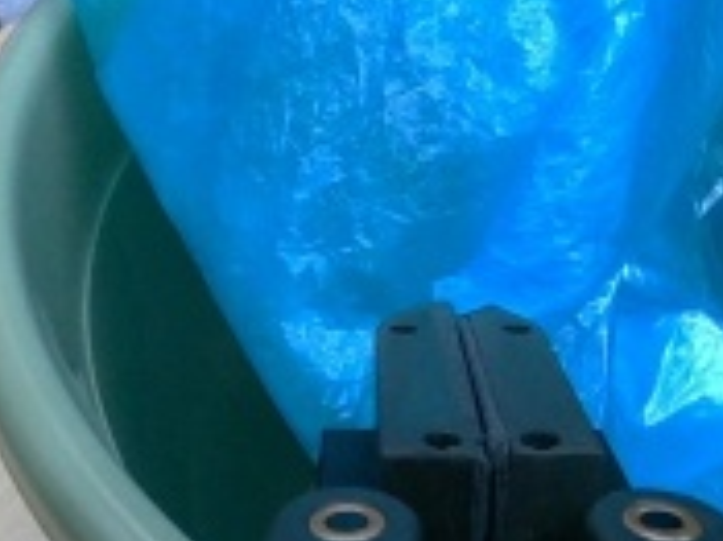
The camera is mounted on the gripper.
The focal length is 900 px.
So how far away from us is the bag at (423, 84) in this picture?
a: 56.5 cm
b: 28.7 cm
c: 14.6 cm
Answer: c
So how far away from us is pixel (59, 443) in this picture?
a: 6.1 cm
b: 10.2 cm
Answer: b
So how far away from us is pixel (704, 526) in this picture?
a: 6.9 cm
b: 4.6 cm
Answer: a
So how far away from us is pixel (497, 192) in this picture?
a: 9.3 cm
b: 14.1 cm
Answer: b
So how far away from us is pixel (518, 200) in this picture?
a: 14.0 cm
b: 28.9 cm
Answer: a
So how far away from us is pixel (501, 328) in this picture?
a: 10.4 cm
b: 6.7 cm
Answer: a
From this vantage point, how far off is pixel (233, 167)?
a: 24.9 cm
b: 14.1 cm
Answer: b
